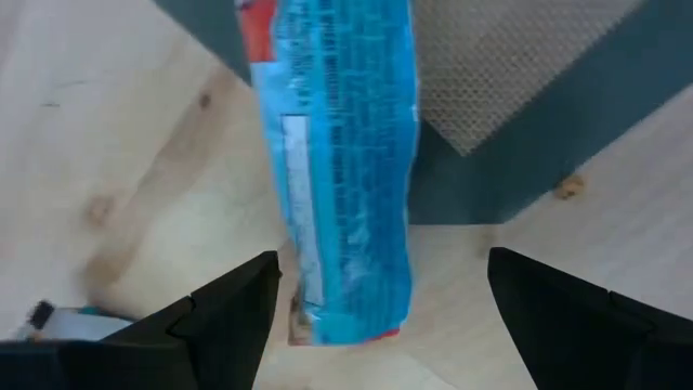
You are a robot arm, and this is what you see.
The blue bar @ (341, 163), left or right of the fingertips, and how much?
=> Left 1.2 centimetres
